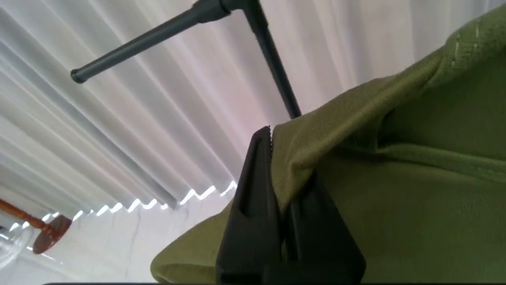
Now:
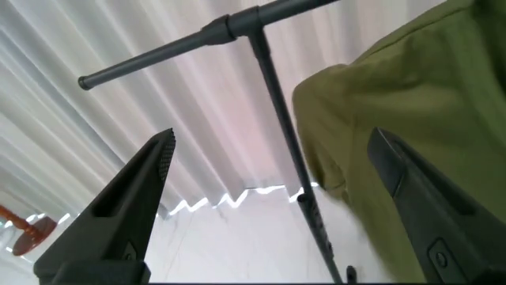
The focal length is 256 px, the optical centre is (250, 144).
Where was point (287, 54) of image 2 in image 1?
[284, 29]
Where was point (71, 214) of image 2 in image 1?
[84, 210]
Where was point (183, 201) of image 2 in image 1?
[192, 190]
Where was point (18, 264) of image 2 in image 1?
[40, 261]
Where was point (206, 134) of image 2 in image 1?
[208, 121]
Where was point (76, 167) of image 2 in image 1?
[82, 164]
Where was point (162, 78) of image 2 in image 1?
[156, 66]
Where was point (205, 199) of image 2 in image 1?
[212, 187]
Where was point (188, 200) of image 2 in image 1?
[196, 189]
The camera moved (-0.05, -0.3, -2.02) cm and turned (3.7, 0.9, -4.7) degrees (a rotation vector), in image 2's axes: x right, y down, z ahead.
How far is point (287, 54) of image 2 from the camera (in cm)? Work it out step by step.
Same point in image 1: (284, 29)
Lens distortion: small
Without the rotation = (284, 29) rotated by (-3.7, -0.9, 4.7) degrees = (287, 51)
Disparity in y = 51 − 54 = -3 px, too small to triangulate
Depth by eye ≈ 106.7 cm
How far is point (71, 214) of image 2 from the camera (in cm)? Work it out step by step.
Same point in image 1: (84, 210)
Lens distortion: small
Without the rotation = (84, 210) rotated by (-3.7, -0.9, 4.7) degrees = (70, 214)
Disparity in x = 70 − 71 = -1 px, too small to triangulate
Depth by eye ≈ 221.3 cm
